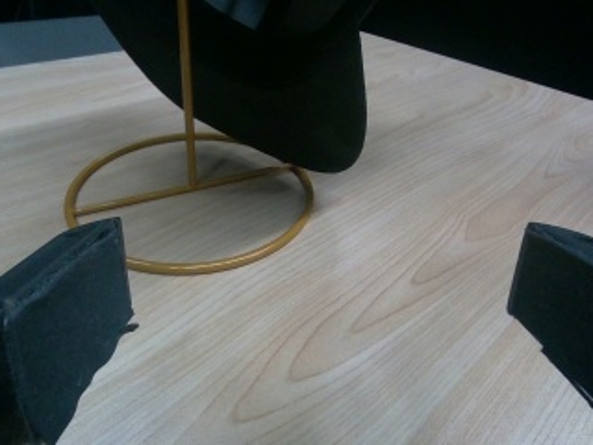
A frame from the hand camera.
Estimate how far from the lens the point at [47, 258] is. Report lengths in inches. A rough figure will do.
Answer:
Depth: 3 inches.
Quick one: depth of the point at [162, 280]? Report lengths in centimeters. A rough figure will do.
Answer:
That's 20 centimeters.
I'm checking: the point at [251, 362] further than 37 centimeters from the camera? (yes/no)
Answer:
no
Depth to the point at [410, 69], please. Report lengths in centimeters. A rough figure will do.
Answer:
It's 54 centimeters away.
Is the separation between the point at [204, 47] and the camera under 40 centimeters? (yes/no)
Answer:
yes
